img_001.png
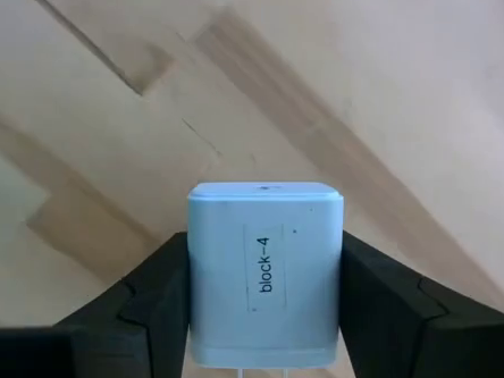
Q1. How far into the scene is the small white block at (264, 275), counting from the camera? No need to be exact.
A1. about 3 inches

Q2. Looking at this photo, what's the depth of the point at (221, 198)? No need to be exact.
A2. about 3 inches

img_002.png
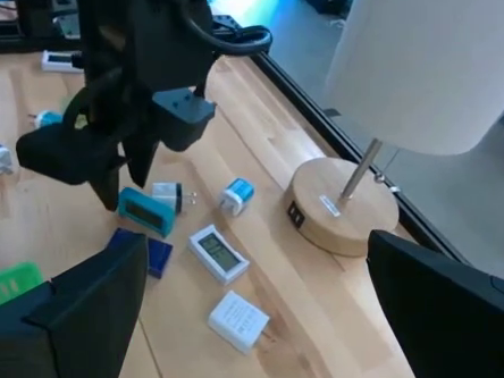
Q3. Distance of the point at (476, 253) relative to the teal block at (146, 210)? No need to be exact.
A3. about 75 inches

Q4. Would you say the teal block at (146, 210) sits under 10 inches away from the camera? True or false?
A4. false

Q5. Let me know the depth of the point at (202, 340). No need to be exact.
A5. about 13 inches

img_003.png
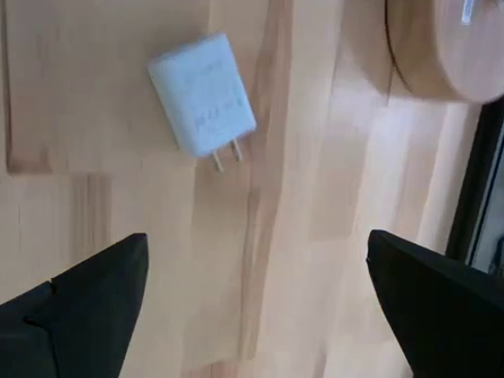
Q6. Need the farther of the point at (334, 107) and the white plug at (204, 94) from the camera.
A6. the point at (334, 107)

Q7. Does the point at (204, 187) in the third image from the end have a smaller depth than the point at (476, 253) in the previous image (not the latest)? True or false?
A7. true

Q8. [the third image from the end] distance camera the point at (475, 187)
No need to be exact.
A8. about 6 inches

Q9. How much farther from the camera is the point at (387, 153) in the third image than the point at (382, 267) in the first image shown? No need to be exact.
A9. 8 inches

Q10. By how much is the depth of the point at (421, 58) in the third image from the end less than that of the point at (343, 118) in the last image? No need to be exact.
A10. 4 inches

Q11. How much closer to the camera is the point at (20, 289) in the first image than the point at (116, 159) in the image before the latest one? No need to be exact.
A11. 8 inches

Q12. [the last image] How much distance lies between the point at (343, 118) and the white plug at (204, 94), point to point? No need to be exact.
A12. about 5 inches

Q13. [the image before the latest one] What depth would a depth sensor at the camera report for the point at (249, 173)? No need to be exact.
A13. about 20 inches

